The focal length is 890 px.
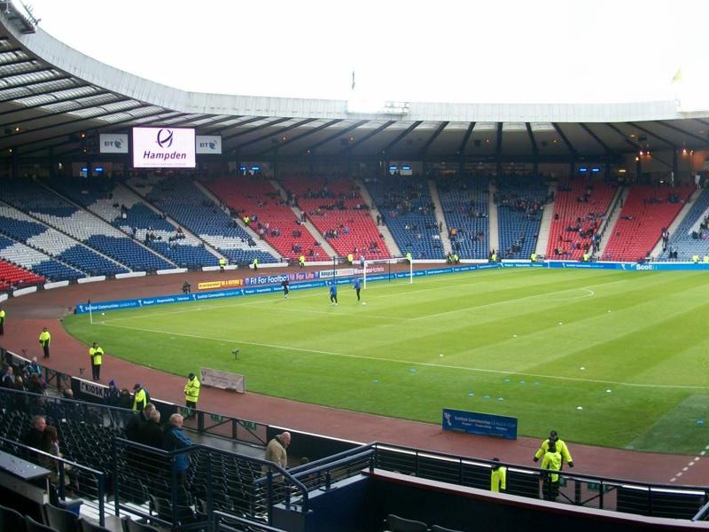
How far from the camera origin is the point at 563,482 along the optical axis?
17.2 metres

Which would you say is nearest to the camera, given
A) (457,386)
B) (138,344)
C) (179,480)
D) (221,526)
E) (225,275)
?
(221,526)

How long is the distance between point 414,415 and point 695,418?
304 inches

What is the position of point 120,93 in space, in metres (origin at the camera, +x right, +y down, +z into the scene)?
(-13.98, -10.30, 53.91)

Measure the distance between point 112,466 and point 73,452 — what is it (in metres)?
2.97

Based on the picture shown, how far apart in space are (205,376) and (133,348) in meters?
8.96

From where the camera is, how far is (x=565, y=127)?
256 ft

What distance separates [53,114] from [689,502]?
56.3 meters

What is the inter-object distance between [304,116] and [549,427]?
48.2 metres

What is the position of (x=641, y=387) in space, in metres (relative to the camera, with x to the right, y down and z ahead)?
(8.94, 3.80, 27.34)

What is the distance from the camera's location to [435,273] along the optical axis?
70767 mm

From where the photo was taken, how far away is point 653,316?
42.1 meters

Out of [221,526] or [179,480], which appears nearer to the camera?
[221,526]

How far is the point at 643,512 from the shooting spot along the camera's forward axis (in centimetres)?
1489

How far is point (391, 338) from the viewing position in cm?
3806

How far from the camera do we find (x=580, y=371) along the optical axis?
29770 mm

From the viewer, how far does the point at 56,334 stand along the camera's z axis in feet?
138

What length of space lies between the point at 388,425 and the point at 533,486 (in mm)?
8329

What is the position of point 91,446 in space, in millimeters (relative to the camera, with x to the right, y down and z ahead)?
(-4273, 2939, 14719)

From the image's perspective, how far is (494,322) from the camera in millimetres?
41696

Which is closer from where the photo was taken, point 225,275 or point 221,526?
point 221,526

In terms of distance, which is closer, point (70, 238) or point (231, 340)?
point (231, 340)

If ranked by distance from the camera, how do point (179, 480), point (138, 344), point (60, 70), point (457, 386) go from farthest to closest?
point (60, 70) → point (138, 344) → point (457, 386) → point (179, 480)
